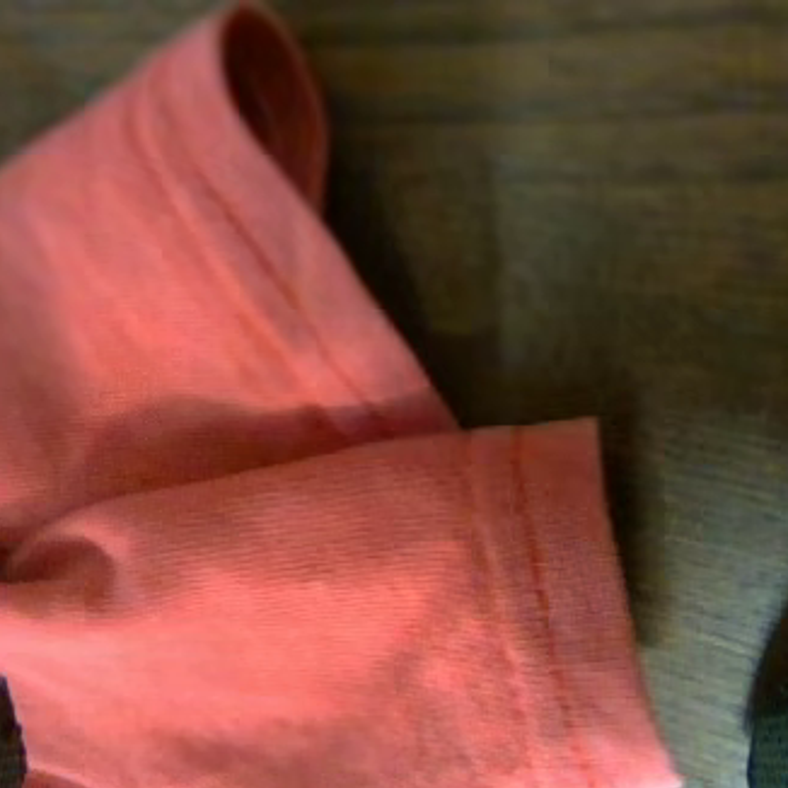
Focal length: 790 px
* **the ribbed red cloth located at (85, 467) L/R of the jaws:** left
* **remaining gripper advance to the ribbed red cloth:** 3.9 centimetres
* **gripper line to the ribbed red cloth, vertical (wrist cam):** up 1.4 centimetres
